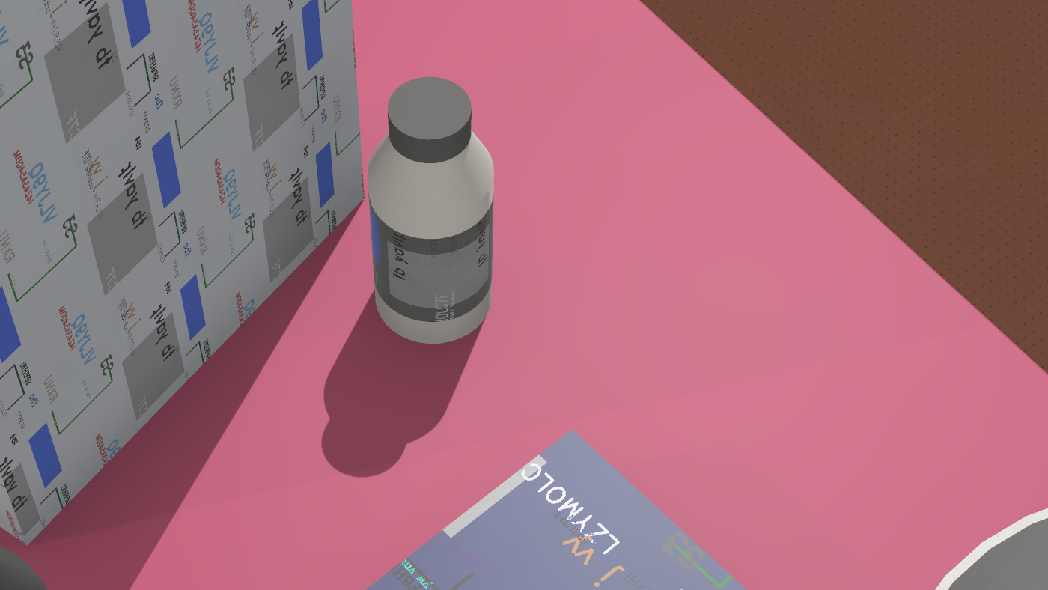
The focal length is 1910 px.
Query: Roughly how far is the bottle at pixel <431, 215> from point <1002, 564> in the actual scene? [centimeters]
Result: Estimated: 23.7 centimetres.
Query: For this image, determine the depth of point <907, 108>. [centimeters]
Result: About 190.1 centimetres.
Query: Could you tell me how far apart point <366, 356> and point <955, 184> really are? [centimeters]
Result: Around 119.5 centimetres.
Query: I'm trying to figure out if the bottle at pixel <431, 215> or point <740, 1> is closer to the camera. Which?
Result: Should be the bottle at pixel <431, 215>.
